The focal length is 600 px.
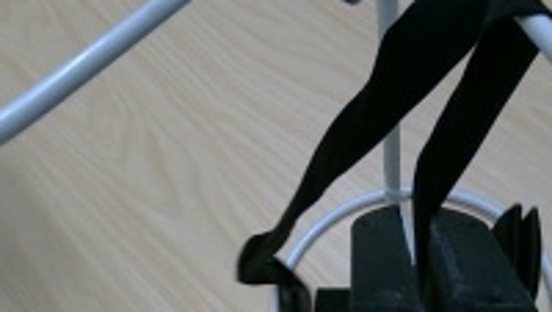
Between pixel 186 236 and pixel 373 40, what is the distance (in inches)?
6.86

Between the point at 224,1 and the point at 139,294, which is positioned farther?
the point at 224,1

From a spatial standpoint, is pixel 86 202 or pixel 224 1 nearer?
pixel 86 202

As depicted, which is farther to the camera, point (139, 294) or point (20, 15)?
point (20, 15)

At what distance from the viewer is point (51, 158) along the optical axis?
0.373 meters

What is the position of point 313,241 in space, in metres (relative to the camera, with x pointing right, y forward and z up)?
(0.019, 0.300, -0.043)

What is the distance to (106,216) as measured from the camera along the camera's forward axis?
0.337 m

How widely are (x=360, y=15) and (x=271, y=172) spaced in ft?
0.455

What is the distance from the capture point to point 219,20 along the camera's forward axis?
0.429 metres

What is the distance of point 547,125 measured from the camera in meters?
0.321

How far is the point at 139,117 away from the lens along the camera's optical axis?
0.382 metres

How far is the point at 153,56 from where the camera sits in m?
0.417

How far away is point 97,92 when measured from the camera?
0.404 metres

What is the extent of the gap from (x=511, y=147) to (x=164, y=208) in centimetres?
19.1

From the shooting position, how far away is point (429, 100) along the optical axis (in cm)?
34.8

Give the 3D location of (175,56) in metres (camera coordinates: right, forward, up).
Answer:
(-0.063, 0.413, 0.064)

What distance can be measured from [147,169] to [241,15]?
0.137 meters

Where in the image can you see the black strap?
(481, 98)
